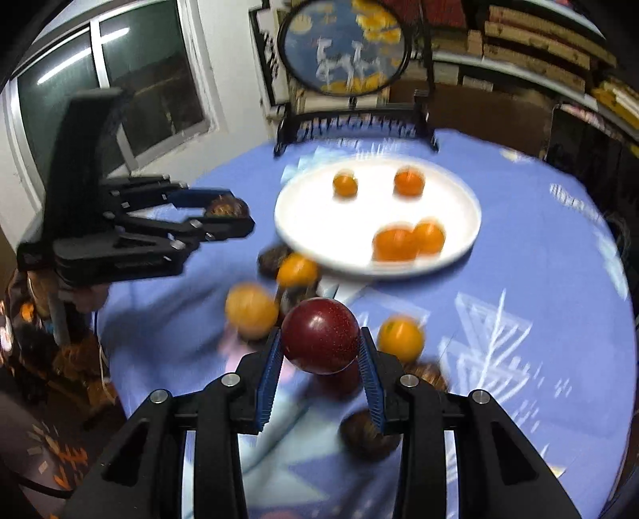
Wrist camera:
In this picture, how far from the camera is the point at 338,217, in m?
about 0.308 m
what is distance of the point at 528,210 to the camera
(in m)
about 0.275 m
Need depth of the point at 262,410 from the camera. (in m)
about 0.067 m
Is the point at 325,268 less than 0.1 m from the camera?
nope
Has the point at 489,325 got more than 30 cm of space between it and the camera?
nope
